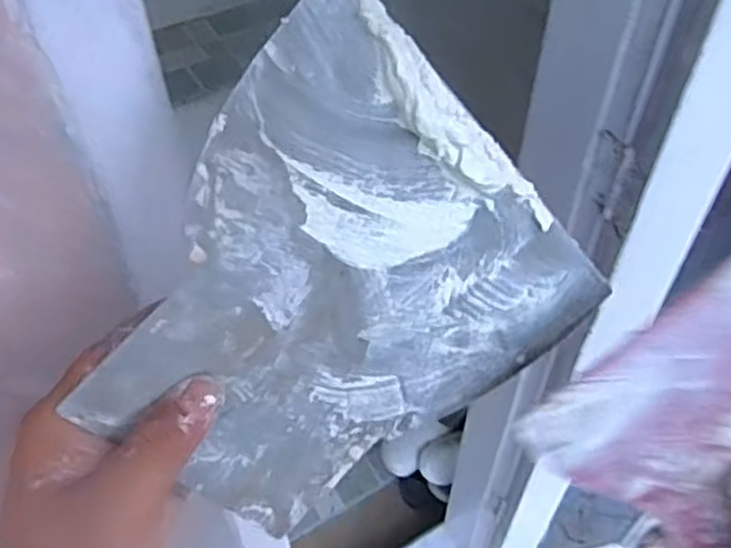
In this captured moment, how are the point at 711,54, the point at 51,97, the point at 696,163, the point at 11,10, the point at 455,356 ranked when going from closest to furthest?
the point at 11,10 → the point at 51,97 → the point at 455,356 → the point at 711,54 → the point at 696,163

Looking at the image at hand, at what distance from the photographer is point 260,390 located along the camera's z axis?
0.315 m

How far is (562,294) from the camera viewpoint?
0.341 meters

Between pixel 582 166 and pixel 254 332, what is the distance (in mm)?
423

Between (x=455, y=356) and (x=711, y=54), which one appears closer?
(x=455, y=356)

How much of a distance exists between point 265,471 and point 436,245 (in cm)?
12.0

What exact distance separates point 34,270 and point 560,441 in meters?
0.250

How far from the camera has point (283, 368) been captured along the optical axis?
31.4 centimetres

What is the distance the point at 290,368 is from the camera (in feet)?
1.034

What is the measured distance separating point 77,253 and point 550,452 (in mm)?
236

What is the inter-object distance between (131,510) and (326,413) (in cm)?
8.4

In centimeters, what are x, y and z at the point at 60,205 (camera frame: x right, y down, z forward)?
(-13.2, -3.0, 35.0)

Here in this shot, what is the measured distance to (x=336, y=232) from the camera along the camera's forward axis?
297 millimetres

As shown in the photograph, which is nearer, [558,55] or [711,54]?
[711,54]

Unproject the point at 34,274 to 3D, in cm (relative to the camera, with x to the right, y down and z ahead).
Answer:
(-15.2, 0.0, 37.2)

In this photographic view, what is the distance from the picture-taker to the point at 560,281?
1.108 ft

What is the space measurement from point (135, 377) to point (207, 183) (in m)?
0.078

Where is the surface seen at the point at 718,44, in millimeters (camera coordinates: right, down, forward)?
(225, -147, 466)

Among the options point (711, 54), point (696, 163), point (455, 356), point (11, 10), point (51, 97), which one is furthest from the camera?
point (696, 163)

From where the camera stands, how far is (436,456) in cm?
150.6

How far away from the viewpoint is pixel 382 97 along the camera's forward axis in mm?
279

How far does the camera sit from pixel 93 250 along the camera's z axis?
1.241 feet

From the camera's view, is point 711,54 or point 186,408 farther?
point 711,54
